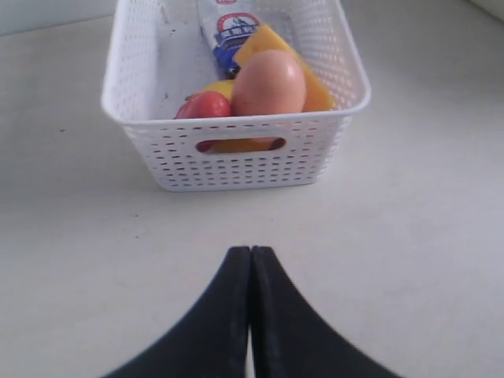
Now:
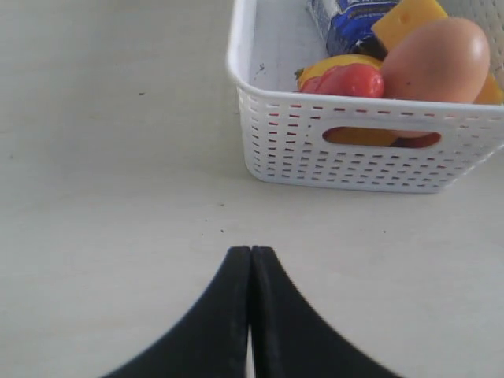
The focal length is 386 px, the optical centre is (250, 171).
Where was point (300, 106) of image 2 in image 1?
[167, 129]
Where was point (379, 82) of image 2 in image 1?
[221, 104]
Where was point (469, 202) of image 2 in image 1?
[339, 186]
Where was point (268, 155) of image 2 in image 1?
[164, 169]
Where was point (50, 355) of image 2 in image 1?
out of view
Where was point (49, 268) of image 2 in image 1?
out of view
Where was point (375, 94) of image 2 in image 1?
[220, 114]
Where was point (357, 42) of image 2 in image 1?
[231, 69]
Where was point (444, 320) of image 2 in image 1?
[318, 281]
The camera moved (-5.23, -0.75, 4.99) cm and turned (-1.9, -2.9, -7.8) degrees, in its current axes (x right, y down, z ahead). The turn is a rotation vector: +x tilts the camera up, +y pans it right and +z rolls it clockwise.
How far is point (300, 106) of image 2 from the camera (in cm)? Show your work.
Same point in image 1: (167, 129)
Lens distortion: small
With the camera's turn undone = (167, 129) rotated by (1.9, 2.9, 7.8) degrees = (194, 107)
Disparity in x = 194 − 300 = -106 px
Pixels from centre = 194 − 250 = -56 px
Depth = (focal length × move right − pixels from centre × move ahead) ÷ disparity = (386 × (-5.23) − (-56) × 4.99) ÷ (-106) = (-2018.78 − (-279.44)) ÷ (-106) = -1739.34 ÷ (-106) = 16.4 cm
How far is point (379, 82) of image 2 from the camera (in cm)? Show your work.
Same point in image 1: (221, 104)
Lens distortion: small
With the camera's turn undone = (221, 104) rotated by (1.9, 2.9, 7.8) degrees = (251, 89)
Disparity in x = 251 − 379 = -128 px
Pixels from centre = 251 − 250 = 1 px
Depth = (focal length × move right − pixels from centre × move ahead) ÷ disparity = (386 × (-5.23) − 1 × 4.99) ÷ (-128) = (-2018.78 − 4.99) ÷ (-128) = -2023.77 ÷ (-128) = 15.8 cm
